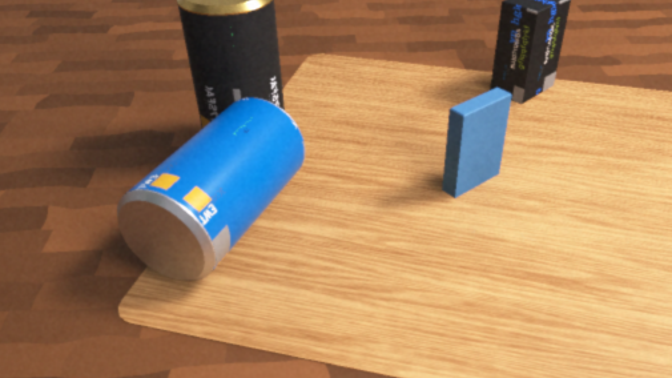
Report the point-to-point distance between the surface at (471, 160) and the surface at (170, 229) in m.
0.205 meters
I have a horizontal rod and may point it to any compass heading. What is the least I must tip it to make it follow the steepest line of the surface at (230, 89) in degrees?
90 degrees
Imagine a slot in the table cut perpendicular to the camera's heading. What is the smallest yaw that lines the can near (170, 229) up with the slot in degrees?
66 degrees
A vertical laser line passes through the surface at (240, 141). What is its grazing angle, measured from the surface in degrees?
65 degrees
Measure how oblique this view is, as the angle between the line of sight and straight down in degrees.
53 degrees
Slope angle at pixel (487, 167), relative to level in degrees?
90 degrees
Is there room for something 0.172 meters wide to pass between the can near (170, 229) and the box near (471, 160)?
no
